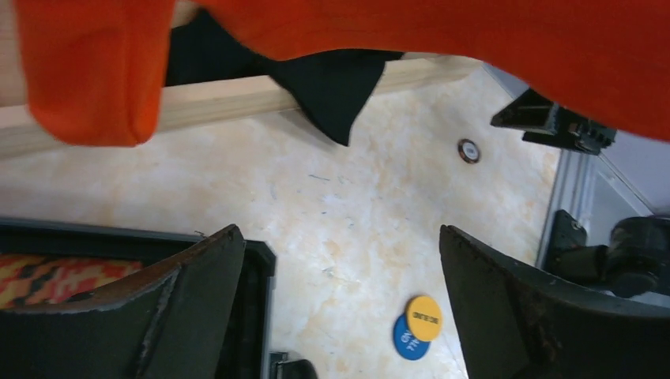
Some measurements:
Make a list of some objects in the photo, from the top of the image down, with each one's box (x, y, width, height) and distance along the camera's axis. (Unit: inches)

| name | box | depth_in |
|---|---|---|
| black cloth | [166, 9, 237, 137] | 13.7 |
| wooden plank | [0, 56, 481, 102] | 11.1 |
| small black round disc | [457, 139, 23, 24] | 19.6 |
| black tray | [0, 218, 276, 160] | 10.1 |
| yellow round disc | [406, 295, 36, 47] | 14.8 |
| blue round disc | [393, 314, 37, 47] | 14.2 |

